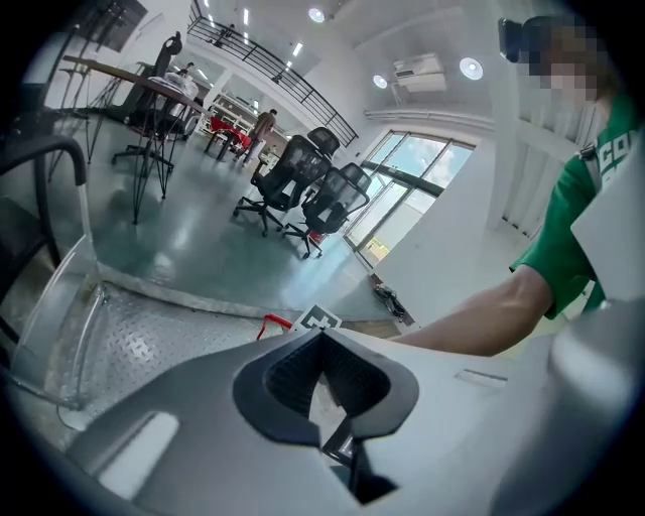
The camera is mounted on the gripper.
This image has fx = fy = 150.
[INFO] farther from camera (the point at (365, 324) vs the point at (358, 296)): the point at (358, 296)
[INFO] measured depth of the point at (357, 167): 4 ft
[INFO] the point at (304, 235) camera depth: 6 ft
